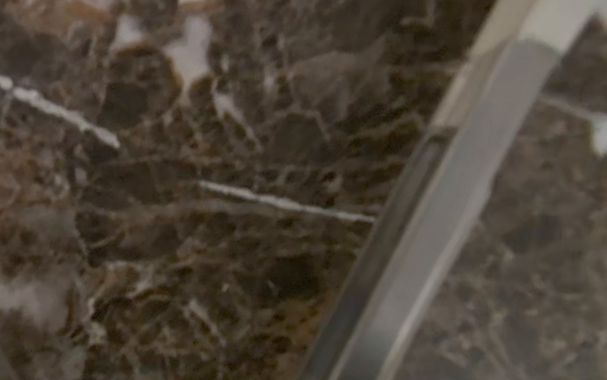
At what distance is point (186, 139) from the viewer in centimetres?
8.8

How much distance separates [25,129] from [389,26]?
0.068 m

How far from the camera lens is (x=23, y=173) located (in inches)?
3.16

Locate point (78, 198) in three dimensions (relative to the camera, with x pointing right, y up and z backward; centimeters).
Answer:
(-4.2, -0.1, -8.3)

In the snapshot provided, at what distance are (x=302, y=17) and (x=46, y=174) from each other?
5.4 cm

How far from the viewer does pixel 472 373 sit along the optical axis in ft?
0.354

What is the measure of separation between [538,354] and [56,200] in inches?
3.93

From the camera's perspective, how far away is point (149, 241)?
8.8 centimetres

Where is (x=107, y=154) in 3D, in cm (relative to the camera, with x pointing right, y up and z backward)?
(-3.6, 0.7, -8.5)

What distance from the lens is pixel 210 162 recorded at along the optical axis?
0.295 ft

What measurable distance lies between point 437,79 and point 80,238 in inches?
2.81

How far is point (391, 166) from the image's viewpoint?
10.0cm

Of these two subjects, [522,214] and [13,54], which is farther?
[522,214]

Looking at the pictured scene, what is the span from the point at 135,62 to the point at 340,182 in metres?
0.044

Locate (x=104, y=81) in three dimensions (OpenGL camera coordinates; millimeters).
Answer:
(-36, 19, -84)

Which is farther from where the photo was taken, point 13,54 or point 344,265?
point 344,265

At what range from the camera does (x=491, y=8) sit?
102mm

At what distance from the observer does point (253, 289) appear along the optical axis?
0.309 feet

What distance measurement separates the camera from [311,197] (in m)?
0.096

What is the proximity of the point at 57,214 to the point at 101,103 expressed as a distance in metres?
0.021
